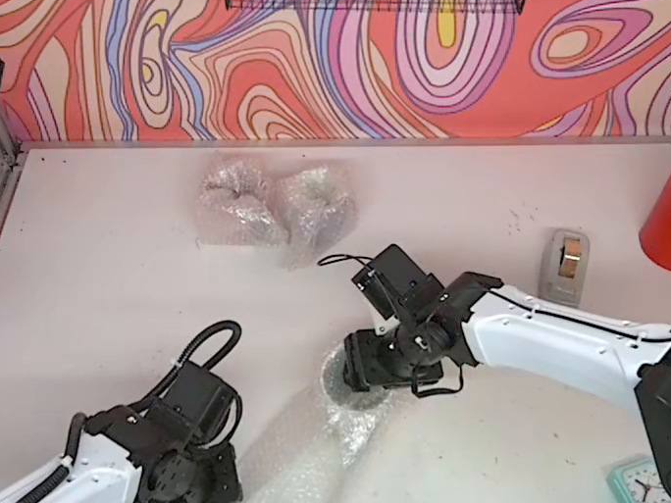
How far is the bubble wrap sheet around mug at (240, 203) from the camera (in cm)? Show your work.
Edge pixels: (195, 203), (285, 203)
Real size ≈ 12.9 cm
Size in pixels = 285 - 195 = 90 px
Focal length ≈ 720 px
Distance from the camera = focal length * real size / size in pixels = 720 * 12.9 / 90 = 103.2 cm
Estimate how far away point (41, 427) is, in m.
0.58
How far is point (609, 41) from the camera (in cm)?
112.7
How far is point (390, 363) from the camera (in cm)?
79.7
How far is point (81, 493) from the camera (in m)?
0.54
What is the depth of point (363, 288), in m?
0.76
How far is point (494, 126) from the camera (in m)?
1.25
